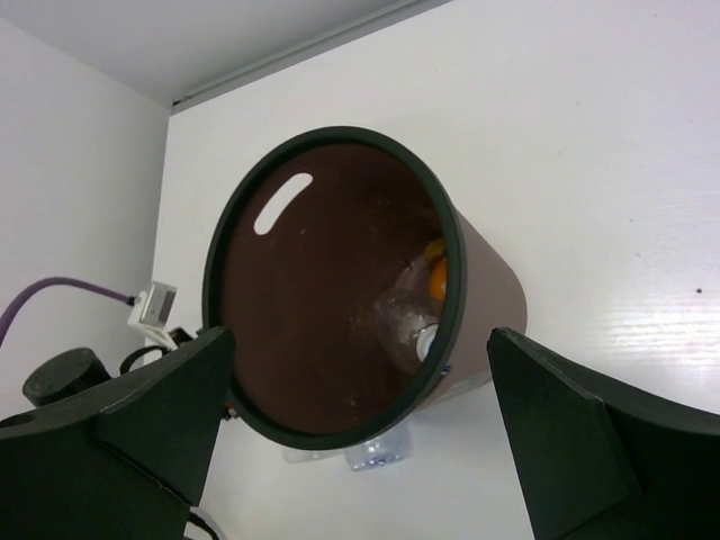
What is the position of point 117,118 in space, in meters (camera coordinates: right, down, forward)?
(-0.487, -0.305, 0.851)

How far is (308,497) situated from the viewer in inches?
20.83

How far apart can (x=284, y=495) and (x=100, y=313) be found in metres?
0.505

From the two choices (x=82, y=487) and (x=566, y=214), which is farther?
(x=566, y=214)

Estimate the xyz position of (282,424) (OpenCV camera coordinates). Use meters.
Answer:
(-0.052, 0.091, 0.268)

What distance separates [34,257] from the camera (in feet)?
2.350

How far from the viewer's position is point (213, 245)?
0.319 m

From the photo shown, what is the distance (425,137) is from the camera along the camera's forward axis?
52.9 cm

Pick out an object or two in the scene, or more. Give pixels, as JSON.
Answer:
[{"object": "clear bottle", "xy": [403, 320]}, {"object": "orange bottle", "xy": [438, 270]}]

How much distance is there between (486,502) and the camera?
16.69 inches

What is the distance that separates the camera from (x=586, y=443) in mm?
85

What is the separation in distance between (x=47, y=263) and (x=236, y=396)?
64.7 cm

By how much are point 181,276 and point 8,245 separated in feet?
0.871

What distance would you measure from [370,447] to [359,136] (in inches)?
12.83

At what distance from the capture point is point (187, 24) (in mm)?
687

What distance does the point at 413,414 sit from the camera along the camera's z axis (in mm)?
477

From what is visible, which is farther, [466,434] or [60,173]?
[60,173]

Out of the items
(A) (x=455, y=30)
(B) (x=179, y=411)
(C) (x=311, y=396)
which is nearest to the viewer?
(B) (x=179, y=411)
